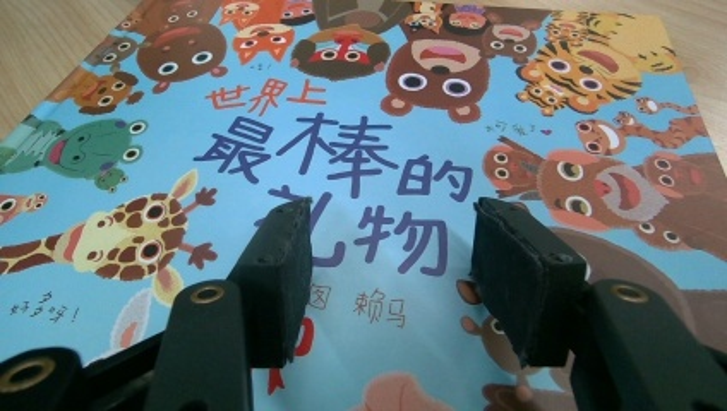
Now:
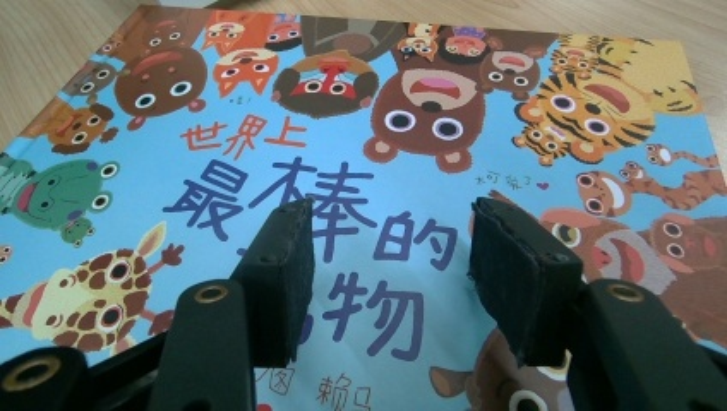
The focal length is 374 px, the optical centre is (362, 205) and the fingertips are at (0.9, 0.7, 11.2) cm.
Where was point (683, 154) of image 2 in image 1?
[667, 105]
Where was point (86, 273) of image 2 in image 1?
[123, 214]
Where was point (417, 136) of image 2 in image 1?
[429, 93]
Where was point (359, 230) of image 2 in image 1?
[382, 171]
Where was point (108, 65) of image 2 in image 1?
[129, 39]
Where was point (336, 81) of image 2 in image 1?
[351, 50]
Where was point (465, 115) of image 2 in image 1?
[472, 76]
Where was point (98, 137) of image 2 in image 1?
[124, 100]
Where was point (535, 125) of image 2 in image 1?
[536, 84]
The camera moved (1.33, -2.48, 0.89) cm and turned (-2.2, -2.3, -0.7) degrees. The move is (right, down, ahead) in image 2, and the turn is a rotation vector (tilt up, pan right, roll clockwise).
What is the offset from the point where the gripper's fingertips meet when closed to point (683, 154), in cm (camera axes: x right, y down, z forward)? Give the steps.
Match in image 1: (667, 105)
Lens distortion: small
With the camera's turn undone = (667, 105) rotated by (2.2, 2.3, 0.7) degrees = (698, 90)
Parallax in y = 90 − 154 = -64 px
Pixels from centre = 90 − 205 = -115 px
Depth = (focal length × move down − pixels from centre × move ahead) / parallax = (374 × (-2.48) − (-115) × 0.89) / (-64) = (-927.52 − (-102.35)) / (-64) = -825.17 / (-64) = 12.9 cm
Right of the camera = (x − centre x) × depth / focal length = (683 − 362) × 12.9 / 374 = 11.1 cm
Down from the camera = (y − centre y) × depth / focal length = (154 − 205) × 12.9 / 374 = -1.8 cm
From the fingertips = (right, down, depth) − fingertips = (11.1, -1.8, 12.9) − (0.9, 0.7, 11.2) = (10.2, -2.5, 1.7) cm
Between the fingers? no
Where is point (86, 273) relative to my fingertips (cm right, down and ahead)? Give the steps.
Match in image 1: (123, 214)
Lens distortion: small
With the camera's turn undone = (123, 214) rotated by (2.2, 2.3, 0.7) degrees = (144, 197)
Parallax in y = 197 − 273 = -76 px
Pixels from centre = 197 − 205 = -8 px
Depth = (focal length × move down − pixels from centre × move ahead) / parallax = (374 × (-2.48) − (-8) × 0.89) / (-76) = (-927.52 − (-7.12)) / (-76) = -920.4 / (-76) = 12.1 cm
Right of the camera = (x − centre x) × depth / focal length = (86 − 362) × 12.1 / 374 = -8.9 cm
Down from the camera = (y − centre y) × depth / focal length = (273 − 205) × 12.1 / 374 = 2.2 cm
From the fingertips = (right, down, depth) − fingertips = (-8.9, 2.2, 12.1) − (0.9, 0.7, 11.2) = (-9.8, 1.5, 0.9) cm
Between the fingers? no
